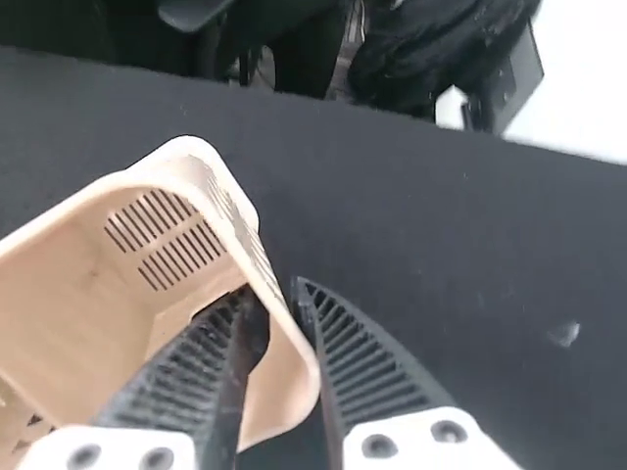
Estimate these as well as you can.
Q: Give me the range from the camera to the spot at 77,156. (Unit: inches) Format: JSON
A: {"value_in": 12.1}
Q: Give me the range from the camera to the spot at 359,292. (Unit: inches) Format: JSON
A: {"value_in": 11.2}
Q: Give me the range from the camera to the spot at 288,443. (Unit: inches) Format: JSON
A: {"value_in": 9.5}
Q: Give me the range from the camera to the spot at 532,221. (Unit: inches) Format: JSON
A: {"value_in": 12.8}
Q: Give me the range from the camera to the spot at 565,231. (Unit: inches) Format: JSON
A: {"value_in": 12.7}
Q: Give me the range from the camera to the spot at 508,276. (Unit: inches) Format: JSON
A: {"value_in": 11.9}
